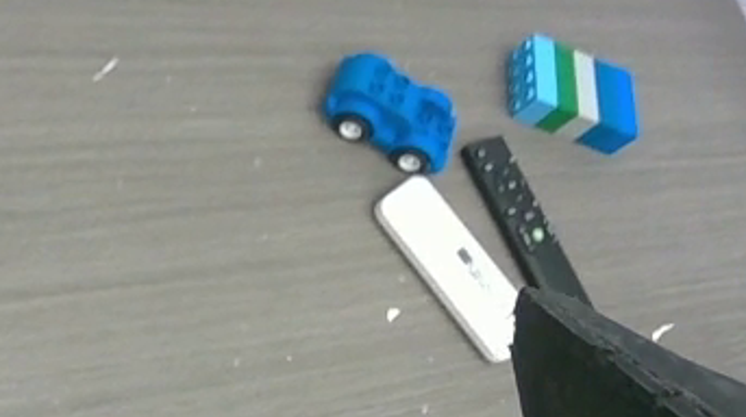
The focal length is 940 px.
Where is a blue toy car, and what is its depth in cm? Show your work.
Pixel: (383, 109)
Edge pixels: (330, 80), (449, 144)
Size in pixels = √((449 - 330)² + (144 - 80)²) = 135 px
Physical size ≈ 9.7 cm
Depth = focal length · physical size / size in pixels = 940 · 9.7 / 135 = 67.5 cm
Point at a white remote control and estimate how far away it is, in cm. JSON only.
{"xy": [423, 224], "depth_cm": 63.2}
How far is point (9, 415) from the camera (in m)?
0.486
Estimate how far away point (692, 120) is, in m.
0.823
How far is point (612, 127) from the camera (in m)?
0.728
